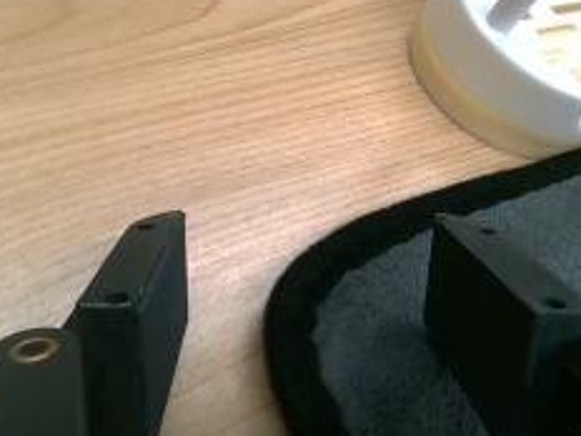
Q1. Guess how far point <53, 186> is from the lens. Tell me briefly.
A1. 4.5 inches from the camera.

Q2. What's the length of the vector from point <53, 186> to point <23, 229>? Tell me briefly.
A2. 0.5 inches

Q3. Estimate the distance between the camera and point <146, 251>. Tell me briefly.
A3. Roughly 3.1 inches from the viewpoint.

Q4. Need to know the nearer one: point <354, 31> or point <156, 256>. Tell me briefly.
A4. Going with point <156, 256>.

Q5. In this picture, how far from the camera is point <259, 299>? Tell me briefly.
A5. Depth: 4.5 inches.

Q6. How far off is point <469, 357> from whoever took this picture? Tell me briefly.
A6. Approximately 3.4 inches.

Q7. Report the depth value at point <23, 229>. Tell me briefly.
A7. About 4.2 inches.

